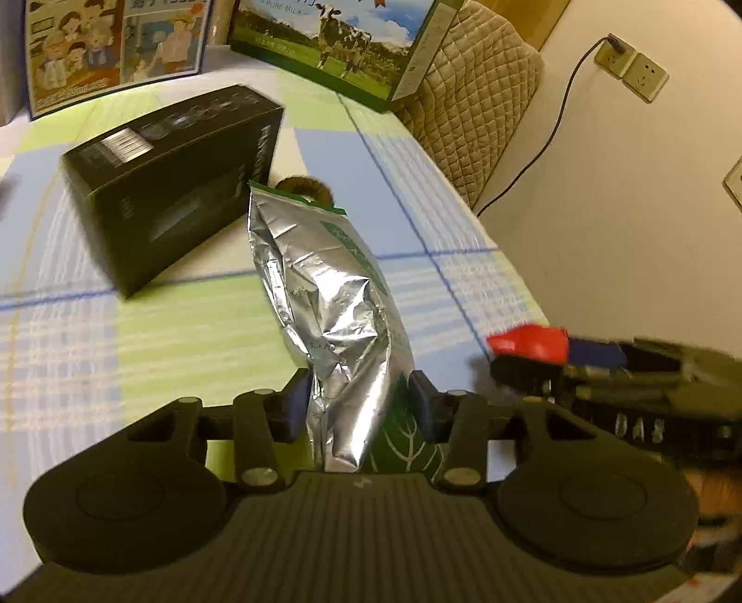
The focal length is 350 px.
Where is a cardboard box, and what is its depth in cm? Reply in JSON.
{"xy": [372, 51], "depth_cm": 34.2}
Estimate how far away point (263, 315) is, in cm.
19.1
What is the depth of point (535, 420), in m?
0.08
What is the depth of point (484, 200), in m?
0.87
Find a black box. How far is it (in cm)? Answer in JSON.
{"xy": [163, 181], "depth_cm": 13.8}
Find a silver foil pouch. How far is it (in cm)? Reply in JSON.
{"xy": [325, 285], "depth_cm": 15.1}
